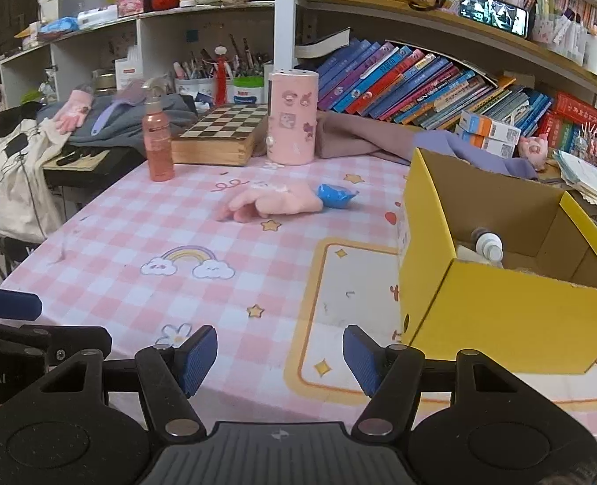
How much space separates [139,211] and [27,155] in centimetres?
42.5

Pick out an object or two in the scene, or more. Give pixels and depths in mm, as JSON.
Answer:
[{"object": "pink cylinder", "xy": [291, 117], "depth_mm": 513}, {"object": "chessboard box", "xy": [223, 135], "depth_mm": 540}, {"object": "pink glove", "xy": [272, 201], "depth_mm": 403}, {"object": "white bottle", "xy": [487, 245], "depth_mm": 326}, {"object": "small blue packet", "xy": [335, 195], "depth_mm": 436}, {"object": "bookshelf", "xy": [420, 88], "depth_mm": 656}]

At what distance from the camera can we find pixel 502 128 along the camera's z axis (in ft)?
1.972

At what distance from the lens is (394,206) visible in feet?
1.565

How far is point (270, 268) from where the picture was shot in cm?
34.9

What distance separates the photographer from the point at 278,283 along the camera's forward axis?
333mm

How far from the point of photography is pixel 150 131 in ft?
1.451

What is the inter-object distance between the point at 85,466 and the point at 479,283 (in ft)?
0.741

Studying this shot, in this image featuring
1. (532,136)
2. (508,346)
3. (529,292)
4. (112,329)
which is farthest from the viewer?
(532,136)

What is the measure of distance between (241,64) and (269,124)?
0.401 metres

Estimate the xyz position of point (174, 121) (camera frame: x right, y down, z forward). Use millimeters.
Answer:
(-249, -250, 608)

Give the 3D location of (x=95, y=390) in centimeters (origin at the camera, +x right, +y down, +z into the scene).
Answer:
(-4.5, 3.3, 5.9)

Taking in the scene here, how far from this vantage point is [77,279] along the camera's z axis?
1.009ft

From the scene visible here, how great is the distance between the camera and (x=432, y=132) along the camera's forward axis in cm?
59.8

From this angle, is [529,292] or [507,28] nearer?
[529,292]

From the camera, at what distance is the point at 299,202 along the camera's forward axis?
16.79 inches

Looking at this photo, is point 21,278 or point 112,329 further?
point 21,278

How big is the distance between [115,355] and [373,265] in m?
0.283
